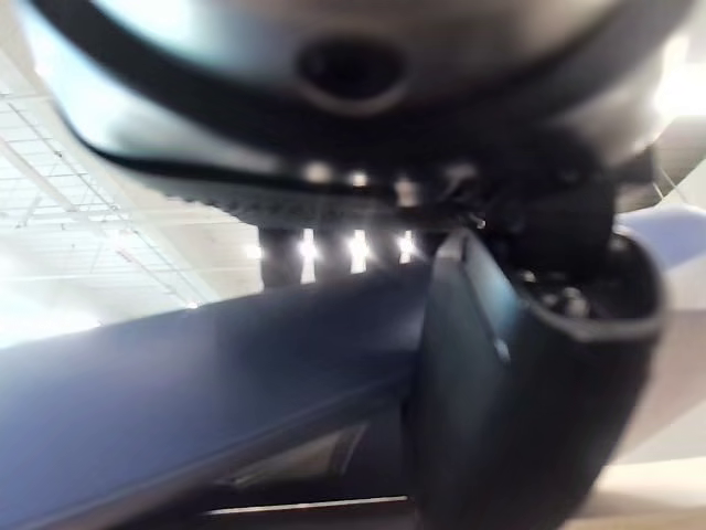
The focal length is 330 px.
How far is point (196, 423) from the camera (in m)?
0.062
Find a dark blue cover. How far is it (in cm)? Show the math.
Position in the image: (200, 388)
Opposite edges: (196, 308), (231, 471)
Apparent span = √((231 − 196)² + (471 − 308)²) = 167 px
Actual span ≈ 3.5 cm
Distance from the camera = focal length × actual span / apparent span = 330 × 3.5 / 167 = 6.9 cm
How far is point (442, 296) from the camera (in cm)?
5.8
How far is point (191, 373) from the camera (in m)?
0.067
